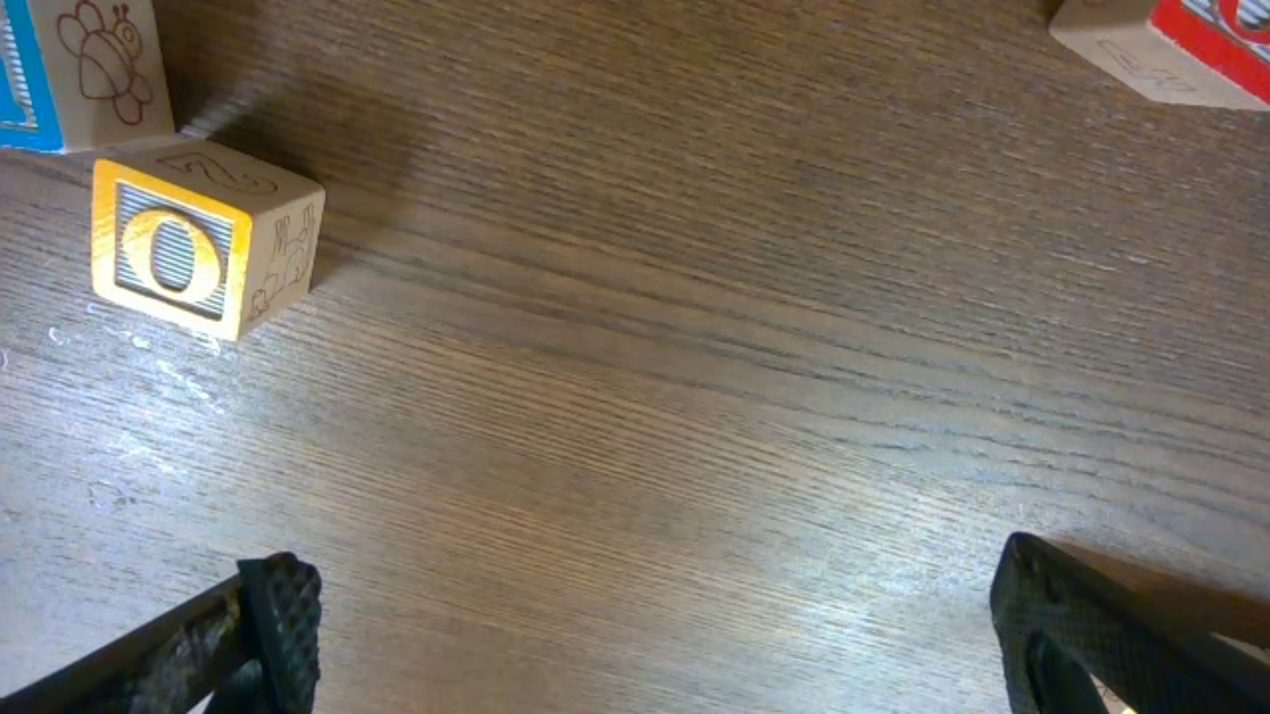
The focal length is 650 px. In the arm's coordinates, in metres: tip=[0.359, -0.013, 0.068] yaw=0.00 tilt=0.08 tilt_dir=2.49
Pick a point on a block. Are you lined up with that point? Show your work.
Block: pixel (205, 217)
Where the gripper would land: (651, 369)
Error right in the picture ~ -0.086 m
Error up in the picture ~ 0.043 m
Picture right, in the arm's axes = (cos(yaw), sin(yaw)) = (cos(0.00), sin(0.00)) = (1.000, 0.000)
Picture up, in the arm's axes = (-sin(yaw), cos(yaw)) = (0.000, 1.000)
Move = error right * picture right + error up * picture up = -0.086 * (1.000, 0.000) + 0.043 * (0.000, 1.000) = (-0.086, 0.043) m
Goal = tip + move = (0.359, -0.013) + (-0.086, 0.043) = (0.273, 0.030) m
Length of the move = sqrt((-0.086)**2 + 0.043**2) = 0.096 m
Lined up (within 0.02 m)? 0.096 >= 0.02, so no
